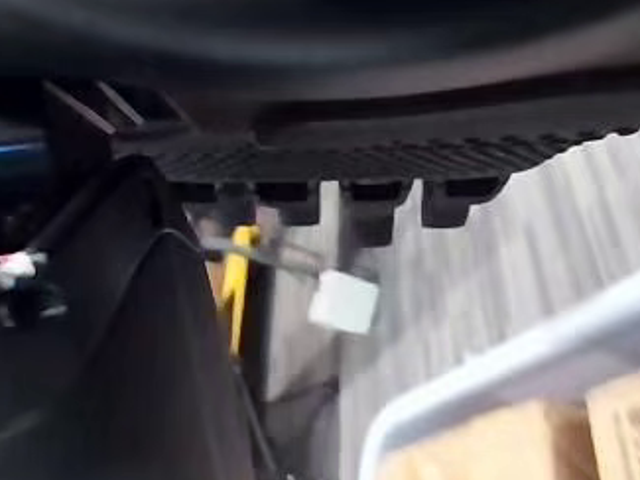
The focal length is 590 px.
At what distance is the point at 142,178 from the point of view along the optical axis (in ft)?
0.204

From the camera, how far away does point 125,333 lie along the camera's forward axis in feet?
0.179

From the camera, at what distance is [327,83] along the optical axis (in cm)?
5.4

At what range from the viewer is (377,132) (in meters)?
0.068

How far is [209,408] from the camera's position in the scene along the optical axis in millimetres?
67

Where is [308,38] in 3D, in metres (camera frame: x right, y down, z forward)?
(-0.001, -0.017, 0.051)

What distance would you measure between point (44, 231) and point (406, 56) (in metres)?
0.035

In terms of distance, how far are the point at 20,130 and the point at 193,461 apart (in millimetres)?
38

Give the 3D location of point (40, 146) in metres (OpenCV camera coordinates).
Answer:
(-0.025, -0.008, 0.052)

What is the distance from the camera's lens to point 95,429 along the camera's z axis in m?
0.051

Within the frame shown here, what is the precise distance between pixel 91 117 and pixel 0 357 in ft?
0.088

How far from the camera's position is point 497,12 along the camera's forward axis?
0.051 m

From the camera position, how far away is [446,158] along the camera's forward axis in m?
0.080

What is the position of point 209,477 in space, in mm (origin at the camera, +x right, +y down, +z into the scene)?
(-13, 27, 66)

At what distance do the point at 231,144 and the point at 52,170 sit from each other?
25mm

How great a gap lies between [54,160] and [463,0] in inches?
1.48

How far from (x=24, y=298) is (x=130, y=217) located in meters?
0.016

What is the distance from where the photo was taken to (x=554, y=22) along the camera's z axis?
51mm
